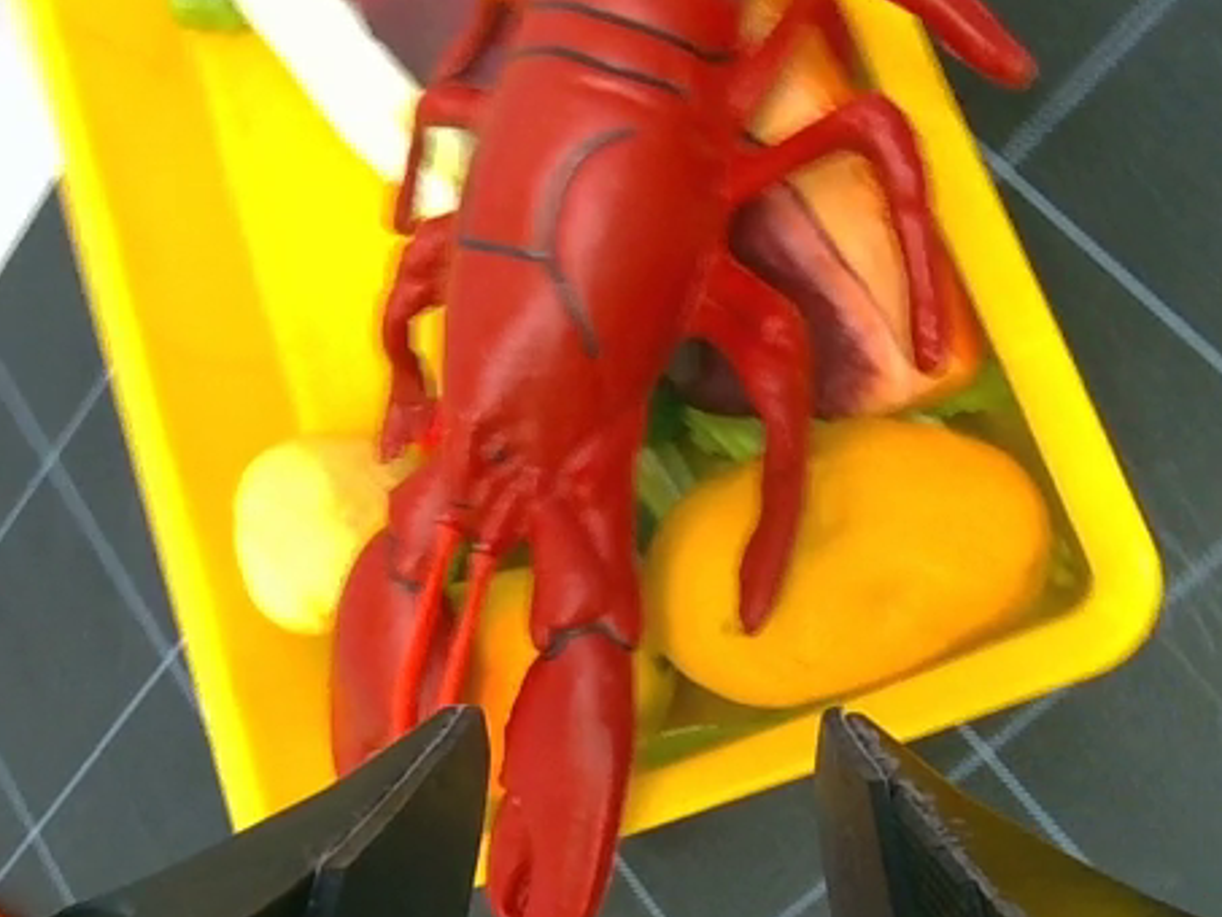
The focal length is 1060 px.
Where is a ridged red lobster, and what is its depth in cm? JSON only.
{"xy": [584, 260], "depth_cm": 19.8}
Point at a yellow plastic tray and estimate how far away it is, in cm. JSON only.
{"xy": [236, 246], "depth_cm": 36.6}
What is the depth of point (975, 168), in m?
0.216
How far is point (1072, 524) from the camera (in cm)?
20.4
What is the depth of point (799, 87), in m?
0.212
